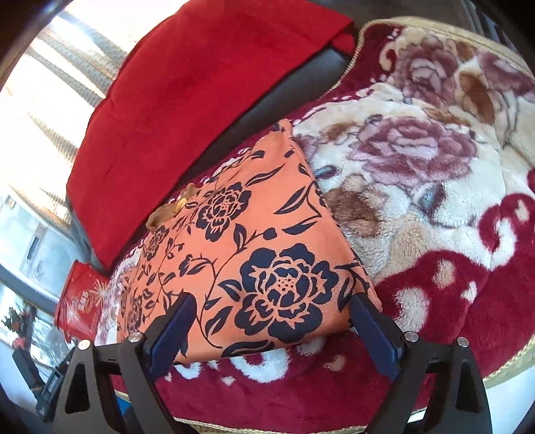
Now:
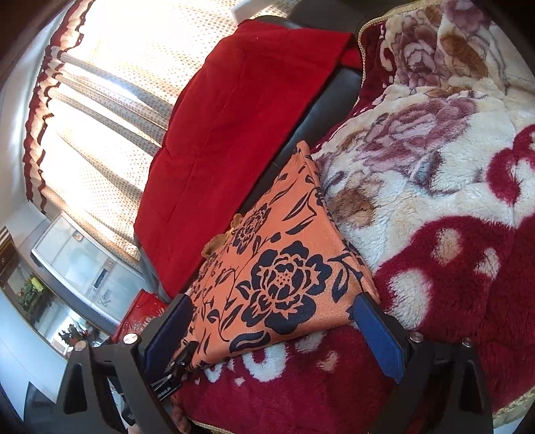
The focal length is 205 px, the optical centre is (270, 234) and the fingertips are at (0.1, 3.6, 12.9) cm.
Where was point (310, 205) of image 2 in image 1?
[311, 203]
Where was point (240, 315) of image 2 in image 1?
[232, 319]
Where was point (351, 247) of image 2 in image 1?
[355, 255]
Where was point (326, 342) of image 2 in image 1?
[329, 345]
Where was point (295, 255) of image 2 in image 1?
[298, 260]
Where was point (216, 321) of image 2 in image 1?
[194, 321]
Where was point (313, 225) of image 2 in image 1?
[318, 228]
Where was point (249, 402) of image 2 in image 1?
[245, 400]
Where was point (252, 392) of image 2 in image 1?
[248, 391]
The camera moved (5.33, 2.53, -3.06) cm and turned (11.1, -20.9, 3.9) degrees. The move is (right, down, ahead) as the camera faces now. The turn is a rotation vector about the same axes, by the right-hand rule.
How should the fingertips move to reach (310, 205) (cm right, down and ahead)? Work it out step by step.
Match in image 1: (311, 203)
Lens distortion: small
Without the rotation = (311, 203) rotated by (-11.1, 20.9, -3.9) degrees = (397, 236)
Parallax in x = 397 - 310 = 87 px
Pixels from centre = 397 - 270 = 127 px
Depth = (focal length * move right - pixels from centre * move ahead) / parallax = (205 * 5.33 - 127 * (-3.06)) / 87 = (1092.65 - (-388.62)) / 87 = 1481.27 / 87 = 17.0 cm
Right of the camera = (x - centre x) * depth / focal length = (310 - 270) * 17.0 / 205 = 3.3 cm
Down from the camera = (y - centre y) * depth / focal length = (205 - 234) * 17.0 / 205 = -2.4 cm
Offset = (right, down, depth) - fingertips = (3.3, -2.4, 17.0) - (0.1, 3.6, 12.9) = (3.2, -6.0, 4.1) cm
Between the fingers? no
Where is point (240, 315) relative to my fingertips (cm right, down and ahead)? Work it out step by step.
Match in image 1: (232, 319)
Lens distortion: small
Without the rotation = (232, 319) rotated by (-11.1, 20.9, -3.9) degrees = (316, 371)
Parallax in x = 316 - 240 = 76 px
Pixels from centre = 316 - 270 = 46 px
Depth = (focal length * move right - pixels from centre * move ahead) / parallax = (205 * 5.33 - 46 * (-3.06)) / 76 = (1092.65 - (-140.76)) / 76 = 1233.41 / 76 = 16.2 cm
Right of the camera ~ -2.5 cm
Down from the camera ~ 6.8 cm
Offset = (right, down, depth) - fingertips = (-2.5, 6.8, 16.2) - (0.1, 3.6, 12.9) = (-2.6, 3.2, 3.3) cm
Between the fingers? no
